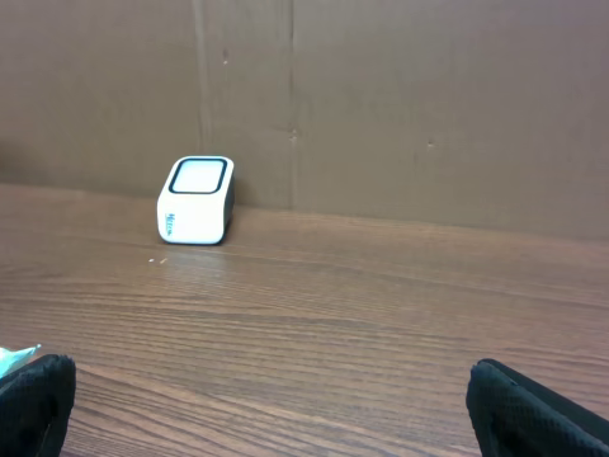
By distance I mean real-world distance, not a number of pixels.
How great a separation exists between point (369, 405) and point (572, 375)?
0.568 feet

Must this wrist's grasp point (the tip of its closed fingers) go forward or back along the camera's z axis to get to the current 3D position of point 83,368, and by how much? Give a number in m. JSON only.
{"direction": "forward", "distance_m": 0.243}

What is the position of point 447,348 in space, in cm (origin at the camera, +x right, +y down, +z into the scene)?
(12.6, 10.6, 37.5)

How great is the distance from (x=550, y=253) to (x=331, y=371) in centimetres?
35.4

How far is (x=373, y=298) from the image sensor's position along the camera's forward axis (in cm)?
44.1

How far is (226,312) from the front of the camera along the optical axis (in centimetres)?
41.1

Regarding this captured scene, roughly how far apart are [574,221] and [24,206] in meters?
0.830

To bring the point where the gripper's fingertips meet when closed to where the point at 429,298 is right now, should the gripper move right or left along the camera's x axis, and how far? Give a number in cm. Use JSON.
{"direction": "right", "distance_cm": 13.7}

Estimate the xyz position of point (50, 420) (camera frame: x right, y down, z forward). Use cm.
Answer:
(-5.4, 4.1, 8.2)

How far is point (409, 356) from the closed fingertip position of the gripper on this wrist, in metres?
0.297

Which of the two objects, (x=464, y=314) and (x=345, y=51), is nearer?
(x=464, y=314)

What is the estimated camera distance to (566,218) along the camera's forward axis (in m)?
0.566

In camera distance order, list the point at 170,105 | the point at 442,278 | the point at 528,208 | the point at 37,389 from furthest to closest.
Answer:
the point at 170,105 → the point at 528,208 → the point at 442,278 → the point at 37,389

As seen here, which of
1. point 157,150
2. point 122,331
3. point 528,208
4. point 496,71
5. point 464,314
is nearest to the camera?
point 122,331

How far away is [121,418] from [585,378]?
14.39 inches

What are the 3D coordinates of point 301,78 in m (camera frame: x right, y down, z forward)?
(-0.005, -0.206, 0.564)

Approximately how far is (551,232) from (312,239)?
1.056 ft

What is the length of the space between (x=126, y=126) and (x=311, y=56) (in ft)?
1.083

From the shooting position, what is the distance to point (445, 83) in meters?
0.527

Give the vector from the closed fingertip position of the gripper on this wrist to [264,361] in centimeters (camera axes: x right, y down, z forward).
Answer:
(-2.7, 7.9, 25.8)

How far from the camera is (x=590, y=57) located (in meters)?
0.484

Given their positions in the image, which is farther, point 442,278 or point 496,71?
point 496,71

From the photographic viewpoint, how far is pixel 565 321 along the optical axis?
412 mm

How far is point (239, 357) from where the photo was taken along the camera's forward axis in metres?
0.356

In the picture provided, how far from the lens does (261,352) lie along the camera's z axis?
0.362 metres

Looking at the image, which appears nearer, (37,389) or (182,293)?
(37,389)

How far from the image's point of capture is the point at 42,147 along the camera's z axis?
2.376ft
